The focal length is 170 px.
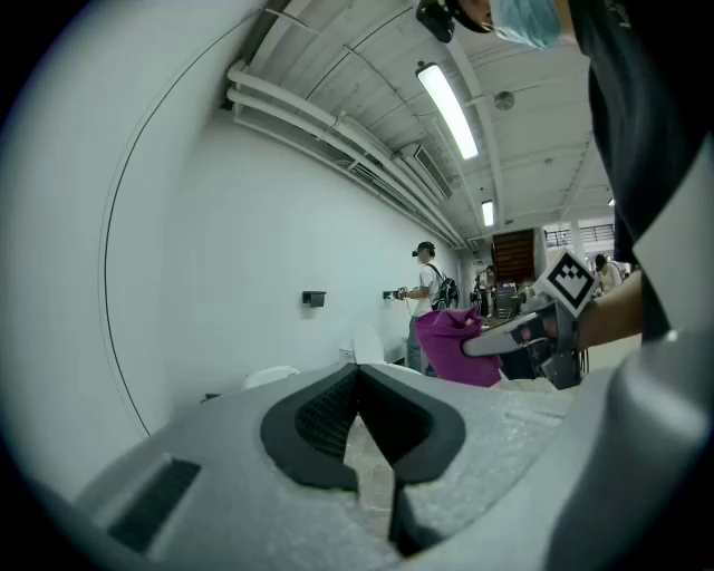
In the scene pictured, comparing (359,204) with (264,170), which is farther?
(359,204)

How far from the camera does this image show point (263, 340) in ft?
3.737

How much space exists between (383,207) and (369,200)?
289mm

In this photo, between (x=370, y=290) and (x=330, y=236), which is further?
(x=370, y=290)

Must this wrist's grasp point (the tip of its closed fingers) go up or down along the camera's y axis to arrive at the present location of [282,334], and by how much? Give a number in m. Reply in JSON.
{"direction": "down", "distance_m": 0.349}

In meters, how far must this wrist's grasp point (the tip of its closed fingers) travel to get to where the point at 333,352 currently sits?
1.598

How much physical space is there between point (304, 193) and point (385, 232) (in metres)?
1.272

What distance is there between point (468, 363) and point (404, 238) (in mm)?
2764

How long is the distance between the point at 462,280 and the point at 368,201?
4.514 meters

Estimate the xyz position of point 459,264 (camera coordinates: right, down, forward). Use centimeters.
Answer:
(338.8, -62.0, 507.7)

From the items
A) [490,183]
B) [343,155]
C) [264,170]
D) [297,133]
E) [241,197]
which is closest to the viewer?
[241,197]

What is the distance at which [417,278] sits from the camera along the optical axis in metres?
2.936

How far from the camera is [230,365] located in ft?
3.088

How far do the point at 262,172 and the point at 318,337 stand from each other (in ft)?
5.063

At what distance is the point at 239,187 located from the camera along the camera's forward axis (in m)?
1.050

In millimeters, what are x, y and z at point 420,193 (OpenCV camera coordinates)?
(926, -1323, 2218)

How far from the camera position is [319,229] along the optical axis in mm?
1573

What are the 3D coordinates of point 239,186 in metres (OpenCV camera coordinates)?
(-0.910, -0.752, 1.048)

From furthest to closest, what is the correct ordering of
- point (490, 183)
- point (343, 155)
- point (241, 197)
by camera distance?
1. point (490, 183)
2. point (343, 155)
3. point (241, 197)

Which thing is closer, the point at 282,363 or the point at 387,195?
the point at 282,363

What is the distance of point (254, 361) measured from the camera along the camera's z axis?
106.8 centimetres

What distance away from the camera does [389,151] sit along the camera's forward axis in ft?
5.831

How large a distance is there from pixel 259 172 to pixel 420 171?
1910mm

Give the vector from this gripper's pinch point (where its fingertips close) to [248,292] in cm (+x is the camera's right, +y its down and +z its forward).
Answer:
(-78.9, 1.3, 98.4)

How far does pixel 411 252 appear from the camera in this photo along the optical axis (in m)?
2.847

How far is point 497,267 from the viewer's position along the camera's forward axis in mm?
4436

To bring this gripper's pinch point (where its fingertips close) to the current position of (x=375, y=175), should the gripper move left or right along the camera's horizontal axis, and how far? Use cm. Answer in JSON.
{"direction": "right", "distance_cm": 23.8}
